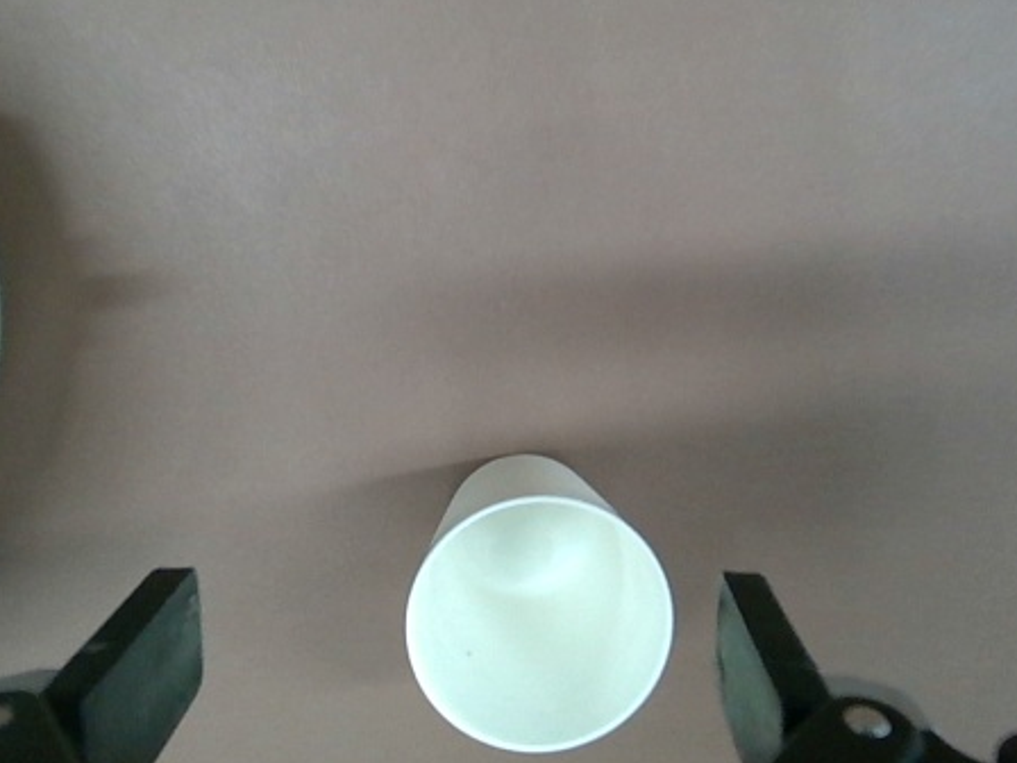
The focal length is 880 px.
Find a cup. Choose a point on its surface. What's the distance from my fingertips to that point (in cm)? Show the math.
Where the fingertips would meet: pixel (458, 619), depth ≈ 16.4 cm
Cup: pixel (539, 611), depth ≈ 32.1 cm
Forward = object depth - fingertip depth = 32.1 - 16.4 = 15.7 cm
Right of the fingertips ≈ 2.0 cm
Down from the fingertips ≈ 5.7 cm
Distance = √(forward² + right² + down²) = √(15.7² + 2.0² + 5.7²) = 16.8 cm
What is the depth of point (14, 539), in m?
0.323
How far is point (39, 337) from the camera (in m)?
0.318
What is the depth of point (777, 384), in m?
0.334
